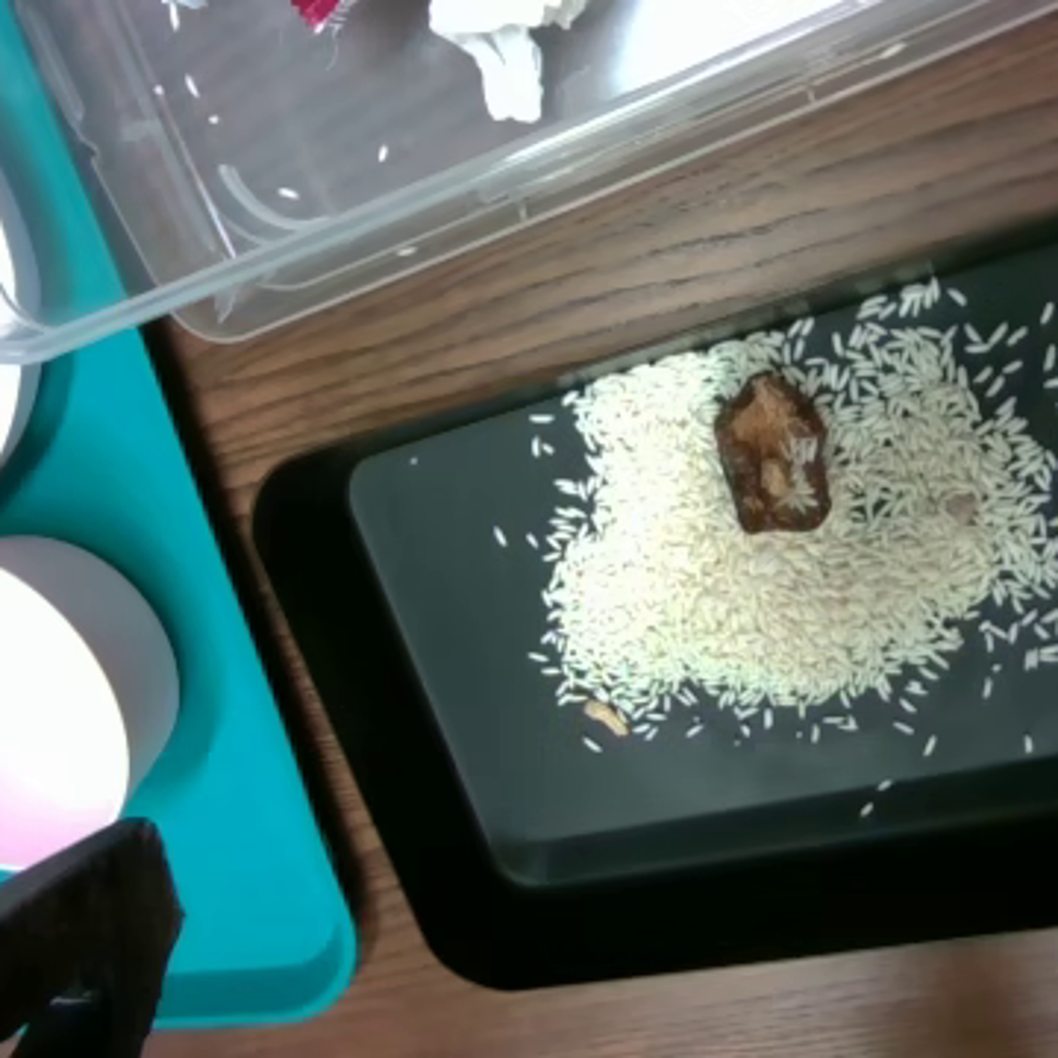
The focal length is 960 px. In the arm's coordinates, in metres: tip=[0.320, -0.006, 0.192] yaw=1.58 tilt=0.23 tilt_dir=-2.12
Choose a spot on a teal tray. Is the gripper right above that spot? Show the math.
Teal tray: at (92, 486)
Going straight down, the gripper lands at: (749, 464)
Gap right in the picture ≈ -0.230 m
Gap up in the picture ≈ -0.028 m
Picture right, in the arm's axes = (cos(yaw), sin(yaw)) = (cos(1.58), sin(1.58)) = (-0.009, 1.000)
Picture up, in the arm's axes = (-sin(yaw), cos(yaw)) = (-1.000, -0.009)
Move = gap right · picture right + gap up · picture up = -0.230 · (-0.009, 1.000) + (-0.028) · (-1.000, -0.009) = (0.030, -0.230) m
New position = tip + move = (0.320, -0.006) + (0.030, -0.230) = (0.350, -0.236) m
Distance to move = √(0.030² + (-0.230)²) = 0.232 m
Lined up (within 0.02 m)? 0.232 ≥ 0.02, so no
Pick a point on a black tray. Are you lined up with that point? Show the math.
Black tray: at (680, 853)
Going straight down, the gripper lands at: (749, 464)
Gap right in the picture ≈ -0.018 m
Gap up in the picture ≈ -0.145 m
Picture right, in the arm's axes = (cos(yaw), sin(yaw)) = (cos(1.58), sin(1.58)) = (-0.009, 1.000)
Picture up, in the arm's axes = (-sin(yaw), cos(yaw)) = (-1.000, -0.009)
Move = gap right · picture right + gap up · picture up = -0.018 · (-0.009, 1.000) + (-0.145) · (-1.000, -0.009) = (0.145, -0.017) m
New position = tip + move = (0.320, -0.006) + (0.145, -0.017) = (0.465, -0.023) m
Distance to move = √(0.145² + (-0.017)²) = 0.146 m
Lined up (within 0.02 m)? 0.146 ≥ 0.02, so no
